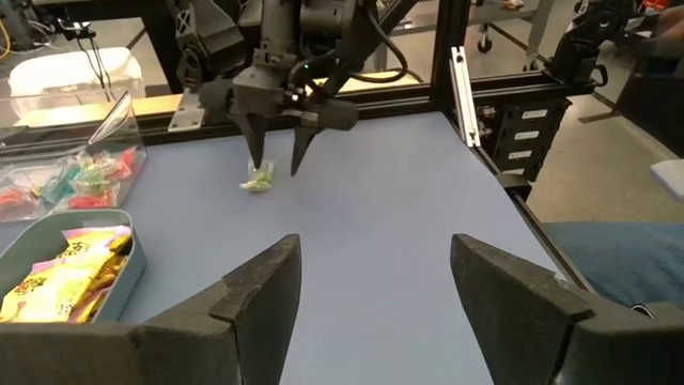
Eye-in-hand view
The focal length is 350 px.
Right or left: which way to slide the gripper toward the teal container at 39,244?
left
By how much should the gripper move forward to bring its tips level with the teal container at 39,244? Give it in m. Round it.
0.20
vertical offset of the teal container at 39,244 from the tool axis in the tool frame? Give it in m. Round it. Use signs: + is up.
-0.10
